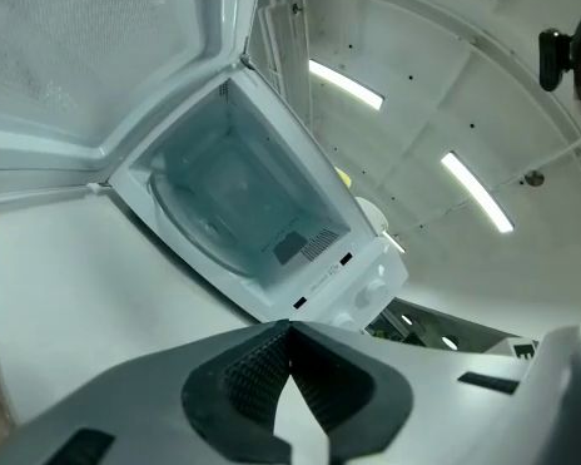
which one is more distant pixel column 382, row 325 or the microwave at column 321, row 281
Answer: It's pixel column 382, row 325.
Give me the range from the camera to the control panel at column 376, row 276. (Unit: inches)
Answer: The control panel at column 376, row 276 sits about 11.0 inches away.
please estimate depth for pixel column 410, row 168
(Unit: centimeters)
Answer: I'd estimate 299.3 centimeters.
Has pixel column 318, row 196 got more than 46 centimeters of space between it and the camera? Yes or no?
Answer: no
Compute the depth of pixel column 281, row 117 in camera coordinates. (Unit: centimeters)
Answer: Maybe 21.7 centimeters.
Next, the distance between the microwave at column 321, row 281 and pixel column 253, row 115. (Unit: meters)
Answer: My estimate is 0.265 meters.
